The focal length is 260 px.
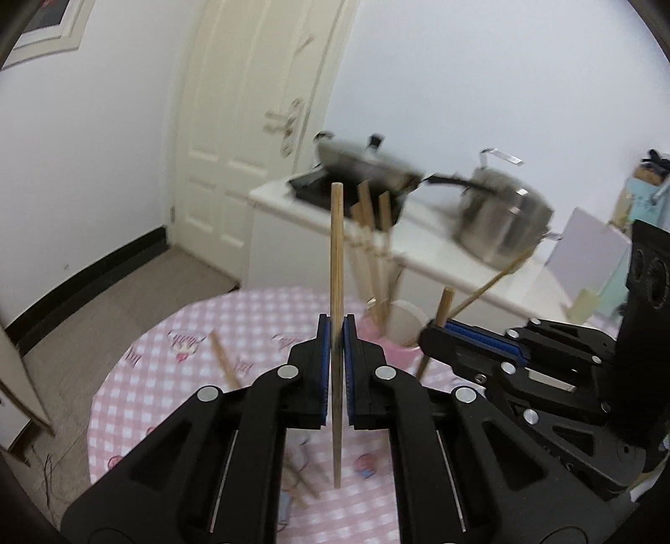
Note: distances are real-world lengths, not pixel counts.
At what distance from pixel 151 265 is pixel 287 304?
4.576ft

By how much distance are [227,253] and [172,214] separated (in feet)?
1.66

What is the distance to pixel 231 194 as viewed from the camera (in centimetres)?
121.2

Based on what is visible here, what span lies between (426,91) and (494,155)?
0.34 meters

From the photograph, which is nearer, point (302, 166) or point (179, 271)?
point (302, 166)

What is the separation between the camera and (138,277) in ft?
3.90

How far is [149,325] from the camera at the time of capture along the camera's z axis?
0.98 meters

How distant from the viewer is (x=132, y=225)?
47.79 inches

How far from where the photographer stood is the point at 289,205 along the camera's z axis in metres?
0.59

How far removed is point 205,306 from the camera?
356 millimetres

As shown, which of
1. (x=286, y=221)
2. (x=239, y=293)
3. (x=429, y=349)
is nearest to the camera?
(x=429, y=349)

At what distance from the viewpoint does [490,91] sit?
0.67 metres

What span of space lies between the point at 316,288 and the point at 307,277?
3.4 centimetres

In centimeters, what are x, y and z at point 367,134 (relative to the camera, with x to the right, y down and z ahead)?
(11.7, -46.7, 89.5)

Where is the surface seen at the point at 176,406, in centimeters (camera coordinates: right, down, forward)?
(-18.1, 16.7, 21.5)

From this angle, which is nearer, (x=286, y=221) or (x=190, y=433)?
(x=190, y=433)

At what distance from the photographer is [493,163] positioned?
78.2 cm

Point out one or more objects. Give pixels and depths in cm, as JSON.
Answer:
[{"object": "pink cup", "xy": [394, 350], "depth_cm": 25.1}]
